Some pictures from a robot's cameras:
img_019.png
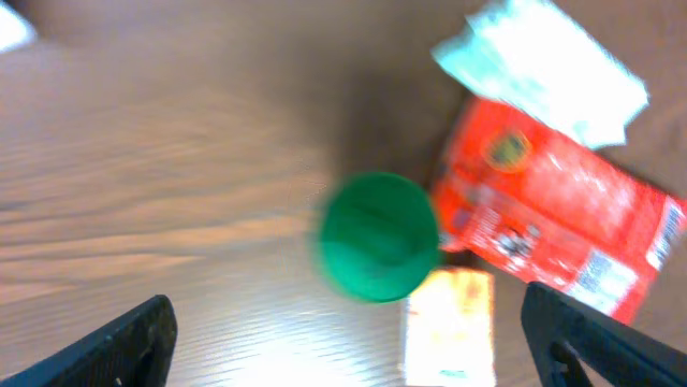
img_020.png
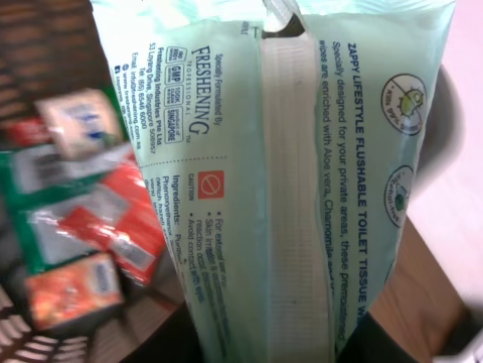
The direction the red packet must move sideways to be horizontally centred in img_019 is left.
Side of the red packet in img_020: left.
